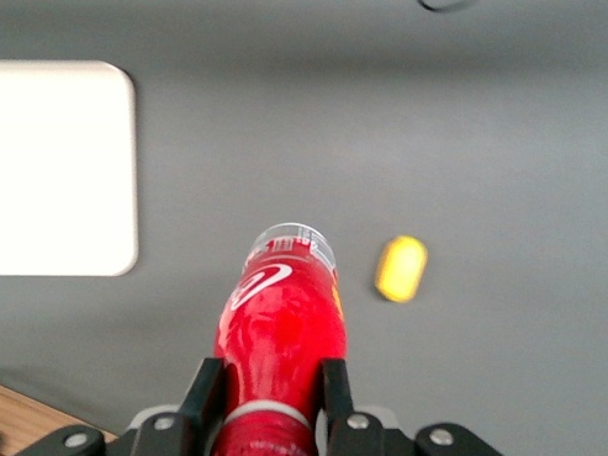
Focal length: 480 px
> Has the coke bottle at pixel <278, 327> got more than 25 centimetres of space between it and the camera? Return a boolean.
false
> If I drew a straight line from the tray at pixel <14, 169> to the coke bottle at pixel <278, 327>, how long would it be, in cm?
About 57.5 centimetres.
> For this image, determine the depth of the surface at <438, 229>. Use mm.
About 628 millimetres from the camera.
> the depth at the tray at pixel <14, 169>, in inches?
The depth is 23.3 inches.
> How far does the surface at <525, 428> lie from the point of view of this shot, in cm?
It's roughly 66.2 centimetres from the lens.
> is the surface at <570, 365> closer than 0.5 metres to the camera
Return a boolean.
false
